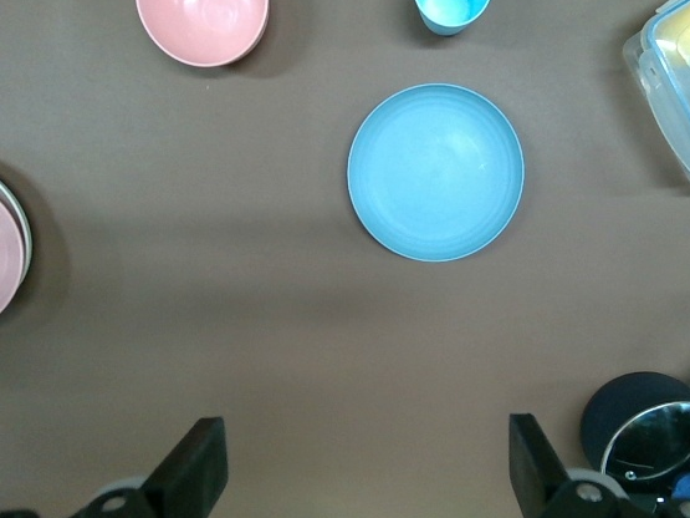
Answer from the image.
Any idea how wide the blue plate at x=437, y=173 is in inches? Return JSON. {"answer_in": 8.0}
